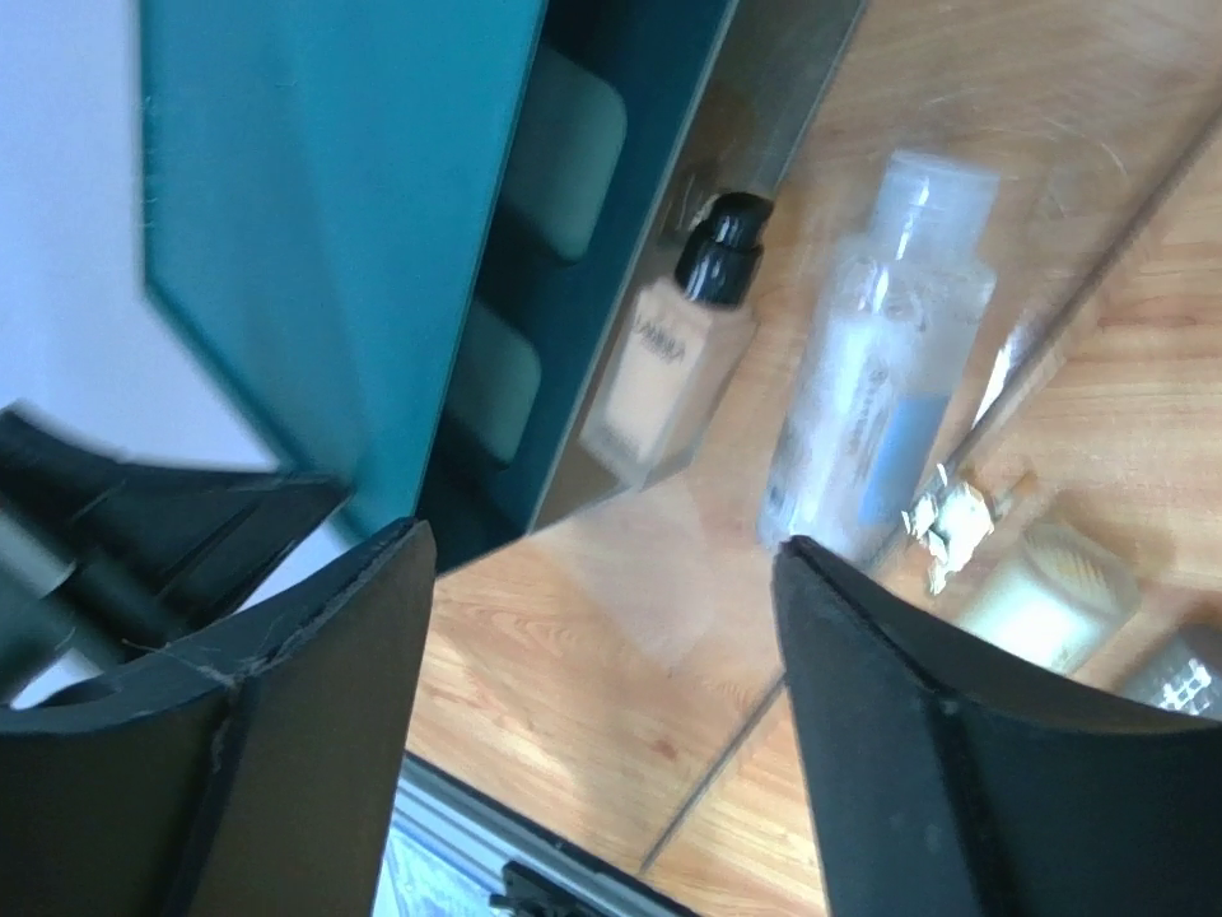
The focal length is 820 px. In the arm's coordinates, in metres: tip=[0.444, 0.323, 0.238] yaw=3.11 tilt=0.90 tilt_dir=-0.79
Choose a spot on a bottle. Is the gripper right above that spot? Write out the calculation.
Bottle: pixel (910, 284)
Going straight down, the gripper lands at: (862, 430)
Error right in the image: about 0.007 m
Error up in the image: about 0.039 m
Image right, in the arm's axes = (cos(yaw), sin(yaw)) = (cos(3.11), sin(3.11)) = (-1.000, 0.032)
Image up, in the arm's axes = (-sin(yaw), cos(yaw)) = (-0.032, -1.000)
Move = error right * image right + error up * image up = 0.007 * (-1.000, 0.032) + 0.039 * (-0.032, -1.000) = (-0.008, -0.039) m
Goal = tip + move = (0.444, 0.323) + (-0.008, -0.039) = (0.436, 0.284) m
Distance to move = sqrt((-0.008)^2 + (-0.039)^2) = 0.040 m
Lined up (within 0.02 m)? 0.040 >= 0.02, so no
